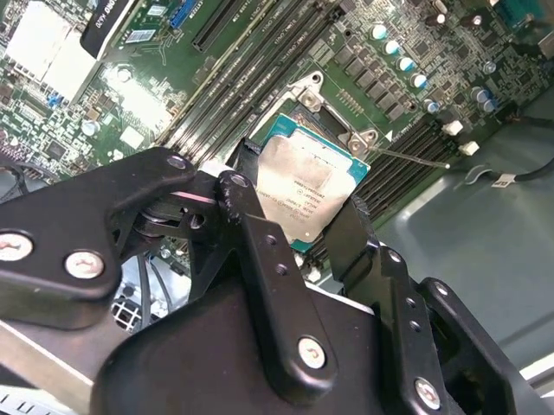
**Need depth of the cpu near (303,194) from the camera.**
14.8cm

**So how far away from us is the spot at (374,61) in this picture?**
22.0cm

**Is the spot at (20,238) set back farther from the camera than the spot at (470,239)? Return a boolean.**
false

